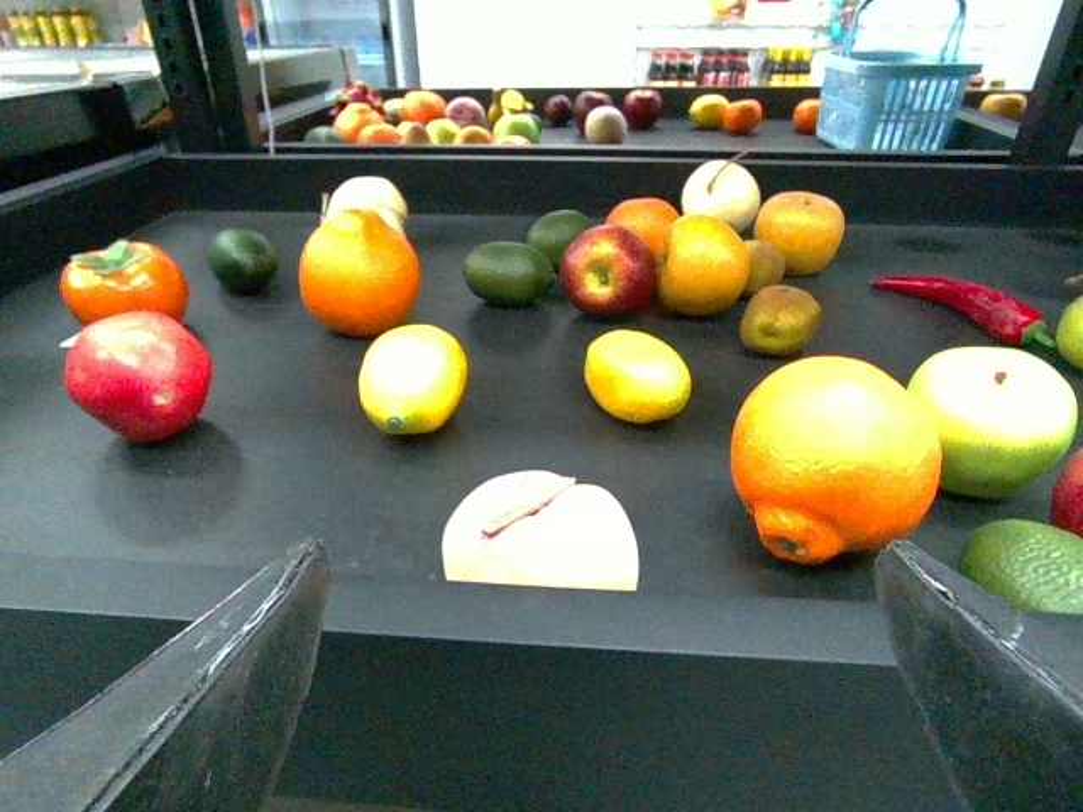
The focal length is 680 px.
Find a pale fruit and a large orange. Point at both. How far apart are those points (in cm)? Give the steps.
Pale fruit: pixel (542, 530), depth ≈ 29.6 cm
Large orange: pixel (835, 454), depth ≈ 28.3 cm
Gap across the image ≈ 12.8 cm
Depth gap = 29.6 - 28.3 = 1.3 cm
Total distance = √(gap across the image² + depth gap²) = √(12.8² + 1.3²) = 12.9 cm
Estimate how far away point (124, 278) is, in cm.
53.6
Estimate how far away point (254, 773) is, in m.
0.080
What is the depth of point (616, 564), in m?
0.286
